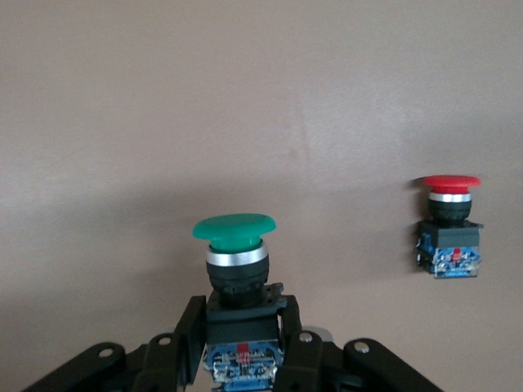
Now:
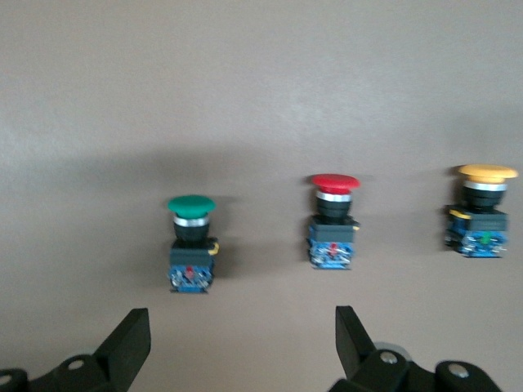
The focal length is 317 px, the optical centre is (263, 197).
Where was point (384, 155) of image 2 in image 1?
[493, 151]
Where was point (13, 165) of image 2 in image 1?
[106, 191]
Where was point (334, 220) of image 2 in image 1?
[453, 222]
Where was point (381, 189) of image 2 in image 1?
[492, 188]
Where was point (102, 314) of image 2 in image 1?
hidden
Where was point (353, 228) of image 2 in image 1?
[478, 229]
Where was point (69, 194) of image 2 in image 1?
[163, 218]
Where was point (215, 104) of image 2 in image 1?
[312, 111]
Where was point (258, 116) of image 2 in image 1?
[358, 120]
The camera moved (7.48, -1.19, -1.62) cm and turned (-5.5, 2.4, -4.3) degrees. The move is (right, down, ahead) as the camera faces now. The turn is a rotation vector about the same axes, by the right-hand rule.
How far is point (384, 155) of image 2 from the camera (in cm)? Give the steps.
Match in image 1: (493, 151)
Lens distortion: small
With the camera's turn undone = (493, 151) rotated by (5.5, -2.4, 4.3) degrees = (481, 138)
Shift in x = 481 − 384 = 97 px
Pixels from centre = 481 − 263 = 218 px
Depth = (focal length × move right − pixels from centre × move ahead) ÷ shift = (317 × 7.48 − 218 × (-1.62)) ÷ 97 = (2371.16 − (-353.16)) ÷ 97 = 2724.32 ÷ 97 = 28.1 cm
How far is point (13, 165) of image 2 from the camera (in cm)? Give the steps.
Match in image 1: (106, 191)
Lens distortion: small
With the camera's turn undone = (106, 191) rotated by (5.5, -2.4, 4.3) degrees = (90, 147)
Shift in x = 90 − 13 = 77 px
Pixels from centre = 90 − 263 = -173 px
Depth = (focal length × move right − pixels from centre × move ahead) ÷ shift = (317 × 7.48 − (-173) × (-1.62)) ÷ 77 = (2371.16 − 280.26) ÷ 77 = 2090.9 ÷ 77 = 27.2 cm
